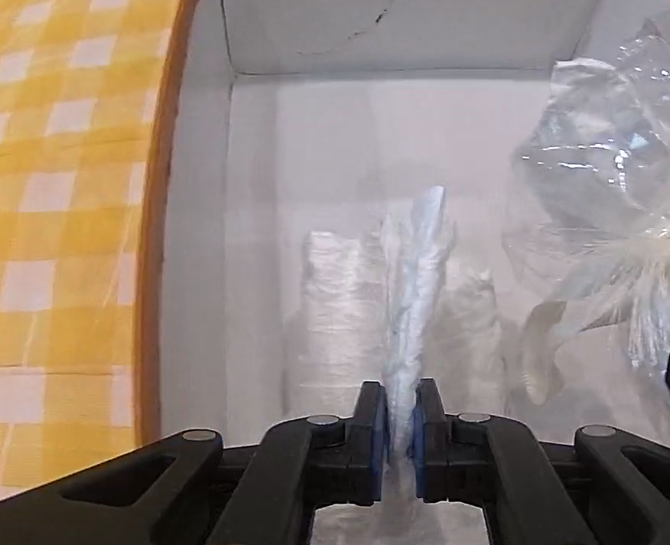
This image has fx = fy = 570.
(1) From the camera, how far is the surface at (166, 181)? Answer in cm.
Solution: about 16.0cm
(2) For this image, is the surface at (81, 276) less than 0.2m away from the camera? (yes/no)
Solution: no
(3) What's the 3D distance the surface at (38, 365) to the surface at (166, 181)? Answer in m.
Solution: about 0.135m
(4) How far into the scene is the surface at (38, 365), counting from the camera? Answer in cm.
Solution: about 23.6cm
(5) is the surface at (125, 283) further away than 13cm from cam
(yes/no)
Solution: yes
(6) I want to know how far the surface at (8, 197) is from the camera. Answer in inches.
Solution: about 10.9in
